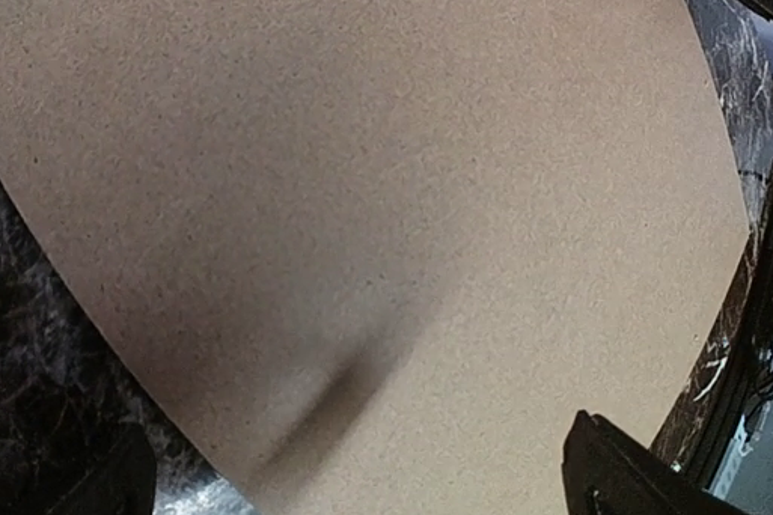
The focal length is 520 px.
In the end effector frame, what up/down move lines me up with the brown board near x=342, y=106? Up: 2.1 inches
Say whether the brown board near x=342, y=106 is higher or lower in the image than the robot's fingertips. Higher
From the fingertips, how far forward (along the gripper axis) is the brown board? 2.2 inches
